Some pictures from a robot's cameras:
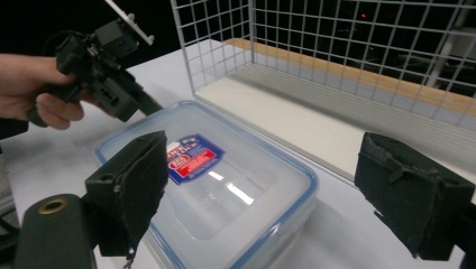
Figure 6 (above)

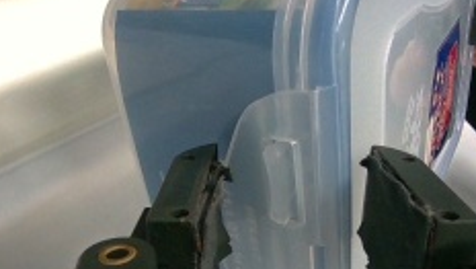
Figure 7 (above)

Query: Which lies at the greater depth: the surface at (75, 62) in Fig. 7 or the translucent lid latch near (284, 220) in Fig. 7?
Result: The surface at (75, 62) in Fig. 7.
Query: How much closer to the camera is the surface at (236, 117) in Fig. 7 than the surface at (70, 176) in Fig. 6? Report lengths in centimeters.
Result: 19.1 cm.
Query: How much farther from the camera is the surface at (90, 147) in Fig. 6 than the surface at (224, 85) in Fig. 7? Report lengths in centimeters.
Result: 23.7 cm.
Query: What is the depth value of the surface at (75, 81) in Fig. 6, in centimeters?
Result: About 27.8 cm.
